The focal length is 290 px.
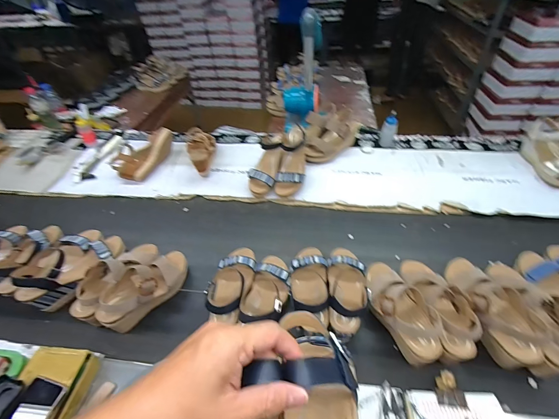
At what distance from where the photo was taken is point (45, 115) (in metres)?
1.462

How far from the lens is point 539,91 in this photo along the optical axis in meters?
1.988

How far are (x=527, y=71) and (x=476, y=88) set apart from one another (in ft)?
1.152

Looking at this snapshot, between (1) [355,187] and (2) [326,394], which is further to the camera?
(1) [355,187]

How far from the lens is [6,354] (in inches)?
22.61

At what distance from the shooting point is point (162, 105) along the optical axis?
175.2 cm

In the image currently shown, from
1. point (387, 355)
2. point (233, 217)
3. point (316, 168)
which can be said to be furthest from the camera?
point (316, 168)

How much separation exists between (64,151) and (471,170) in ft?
5.232

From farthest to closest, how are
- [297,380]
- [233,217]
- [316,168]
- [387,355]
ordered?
[316,168] > [233,217] > [387,355] > [297,380]

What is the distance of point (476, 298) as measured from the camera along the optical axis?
0.583 metres

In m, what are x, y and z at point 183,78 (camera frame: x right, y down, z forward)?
(-0.648, -0.888, 1.979)

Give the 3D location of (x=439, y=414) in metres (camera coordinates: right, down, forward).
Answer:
(0.280, 0.361, 0.514)

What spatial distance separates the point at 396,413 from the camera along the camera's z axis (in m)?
0.520

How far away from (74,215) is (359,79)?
1.703 meters

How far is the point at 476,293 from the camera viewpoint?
59.3 centimetres

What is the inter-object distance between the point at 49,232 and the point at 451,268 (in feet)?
3.662

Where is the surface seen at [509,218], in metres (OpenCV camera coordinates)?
(0.688, 0.027, 0.877)

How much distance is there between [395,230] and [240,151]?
2.200 feet

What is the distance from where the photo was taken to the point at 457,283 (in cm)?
66.9

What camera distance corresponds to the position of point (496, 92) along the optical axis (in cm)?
211.5

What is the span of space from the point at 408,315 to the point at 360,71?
1772 millimetres

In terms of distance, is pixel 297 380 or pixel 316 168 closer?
pixel 297 380
